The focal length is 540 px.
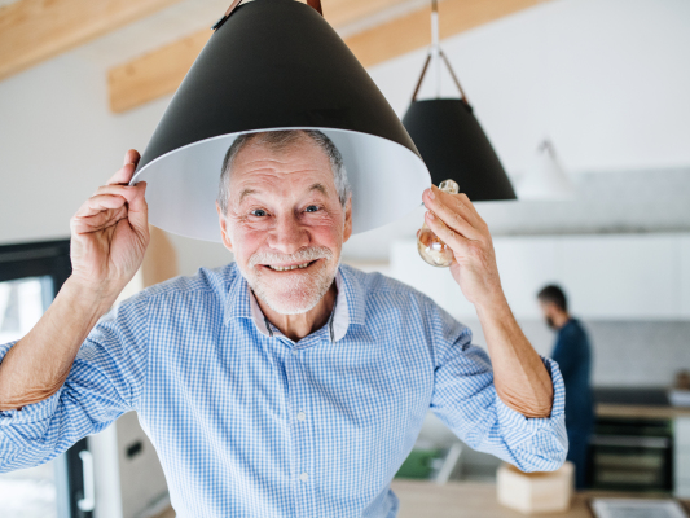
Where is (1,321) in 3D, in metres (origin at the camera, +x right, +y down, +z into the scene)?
(-1.54, 0.28, 2.46)

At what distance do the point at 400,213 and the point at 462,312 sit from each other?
143 inches

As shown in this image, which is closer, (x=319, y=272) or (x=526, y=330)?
(x=319, y=272)

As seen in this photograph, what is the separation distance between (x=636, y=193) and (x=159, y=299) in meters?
4.51

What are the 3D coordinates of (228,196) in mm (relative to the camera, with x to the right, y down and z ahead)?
(-224, -121, 1044)

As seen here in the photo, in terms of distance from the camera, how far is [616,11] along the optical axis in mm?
4057

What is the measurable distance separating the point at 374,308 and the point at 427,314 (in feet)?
0.40

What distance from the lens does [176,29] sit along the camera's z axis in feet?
8.88

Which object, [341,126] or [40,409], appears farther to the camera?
[40,409]

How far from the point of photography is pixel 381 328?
1.22m

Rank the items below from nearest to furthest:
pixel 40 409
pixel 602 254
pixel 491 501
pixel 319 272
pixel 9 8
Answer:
1. pixel 40 409
2. pixel 319 272
3. pixel 9 8
4. pixel 491 501
5. pixel 602 254

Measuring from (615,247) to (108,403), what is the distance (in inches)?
161

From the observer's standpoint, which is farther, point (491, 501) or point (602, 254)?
point (602, 254)

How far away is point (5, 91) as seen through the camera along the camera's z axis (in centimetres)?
218

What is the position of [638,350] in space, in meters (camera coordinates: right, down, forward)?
(2.53, 0.79, 4.60)

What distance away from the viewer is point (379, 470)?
1149 millimetres

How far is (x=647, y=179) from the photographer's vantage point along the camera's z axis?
4.52m

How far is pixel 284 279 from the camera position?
1.05m

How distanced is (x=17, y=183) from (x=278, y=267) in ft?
5.74

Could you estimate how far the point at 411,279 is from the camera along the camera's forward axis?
15.1 ft

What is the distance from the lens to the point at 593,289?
14.0 ft

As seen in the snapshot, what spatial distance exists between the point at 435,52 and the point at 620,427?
3759 millimetres

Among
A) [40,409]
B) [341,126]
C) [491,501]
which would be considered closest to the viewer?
[341,126]
